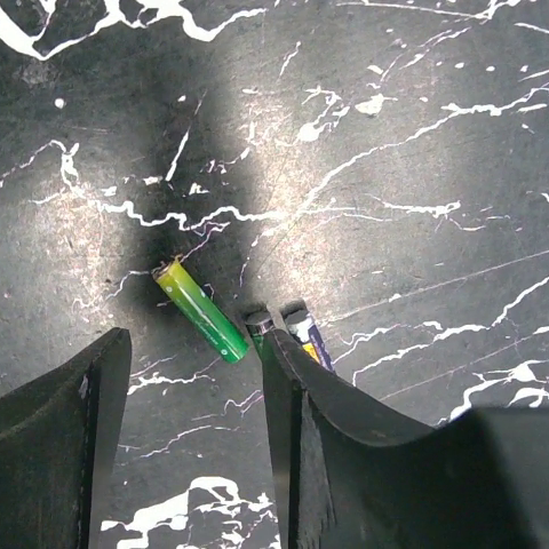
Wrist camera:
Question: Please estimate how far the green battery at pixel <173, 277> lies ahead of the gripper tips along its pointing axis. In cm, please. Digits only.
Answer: 2.8

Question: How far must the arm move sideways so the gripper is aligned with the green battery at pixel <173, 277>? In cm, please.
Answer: 0.8 left

